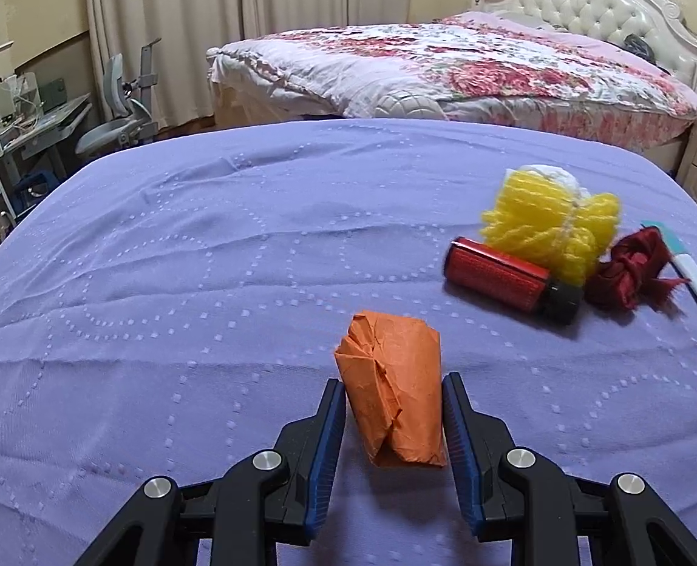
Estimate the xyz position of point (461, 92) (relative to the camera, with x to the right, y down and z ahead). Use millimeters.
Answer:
(176, -314, 532)

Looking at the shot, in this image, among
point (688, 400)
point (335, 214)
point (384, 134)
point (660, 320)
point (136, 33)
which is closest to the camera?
point (688, 400)

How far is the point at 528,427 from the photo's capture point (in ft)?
0.410

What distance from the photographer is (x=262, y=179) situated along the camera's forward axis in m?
0.294

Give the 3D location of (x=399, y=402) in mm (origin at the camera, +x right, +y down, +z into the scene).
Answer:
(14, 34, 102)

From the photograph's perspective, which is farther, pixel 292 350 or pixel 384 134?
pixel 384 134

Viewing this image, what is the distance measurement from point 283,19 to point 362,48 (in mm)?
2008

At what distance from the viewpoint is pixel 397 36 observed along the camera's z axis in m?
1.068

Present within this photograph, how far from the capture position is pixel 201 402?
0.145 m

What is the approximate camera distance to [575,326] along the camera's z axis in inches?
6.25

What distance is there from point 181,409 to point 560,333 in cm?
17.7

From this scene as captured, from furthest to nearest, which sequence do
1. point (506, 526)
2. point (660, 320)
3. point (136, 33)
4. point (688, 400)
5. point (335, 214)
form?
point (136, 33) > point (335, 214) > point (660, 320) > point (688, 400) > point (506, 526)

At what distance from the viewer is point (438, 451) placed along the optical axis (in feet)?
0.320

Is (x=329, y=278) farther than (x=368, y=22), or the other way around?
(x=368, y=22)

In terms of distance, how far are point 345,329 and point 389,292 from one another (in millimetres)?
32

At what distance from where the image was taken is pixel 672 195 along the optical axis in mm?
259

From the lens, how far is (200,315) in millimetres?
184

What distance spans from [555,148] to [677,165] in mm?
1616

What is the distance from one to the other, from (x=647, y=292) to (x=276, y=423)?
0.211m

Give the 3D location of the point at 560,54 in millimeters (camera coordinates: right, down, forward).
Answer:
(843, -977, 1153)

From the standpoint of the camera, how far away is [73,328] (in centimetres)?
18.3

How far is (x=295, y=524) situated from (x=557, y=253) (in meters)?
0.164

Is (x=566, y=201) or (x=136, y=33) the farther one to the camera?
(x=136, y=33)
